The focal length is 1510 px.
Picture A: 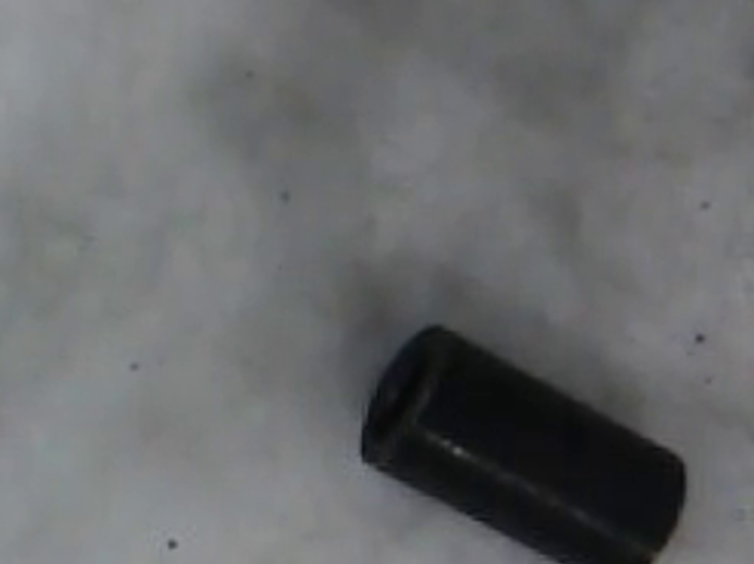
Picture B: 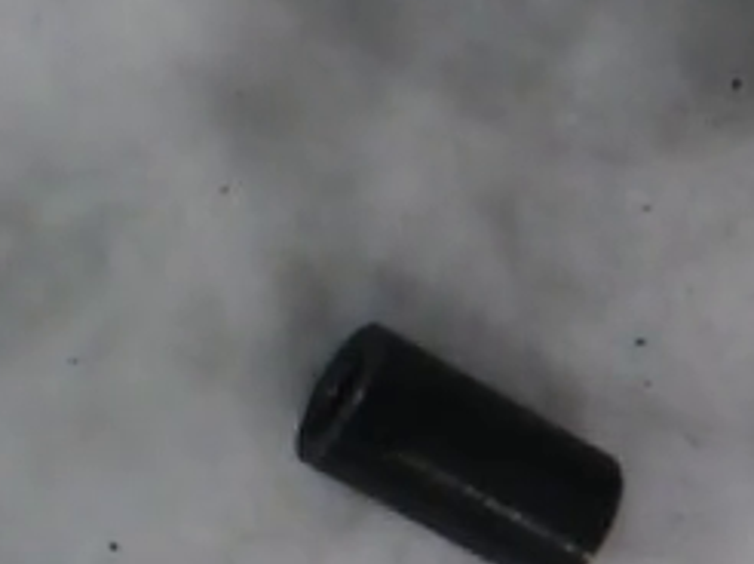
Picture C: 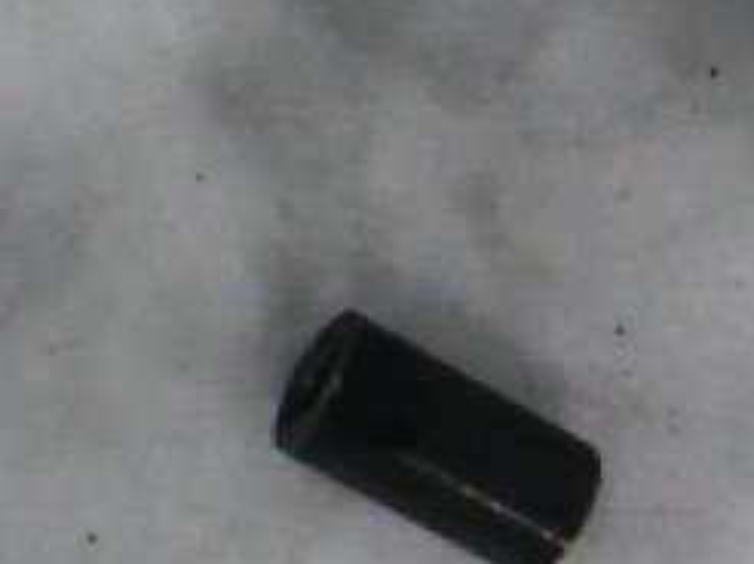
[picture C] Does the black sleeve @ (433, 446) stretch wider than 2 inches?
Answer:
nope
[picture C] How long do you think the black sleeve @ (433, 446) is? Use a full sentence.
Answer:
Taking its longest dimension, the black sleeve @ (433, 446) measures about 1.4 inches.
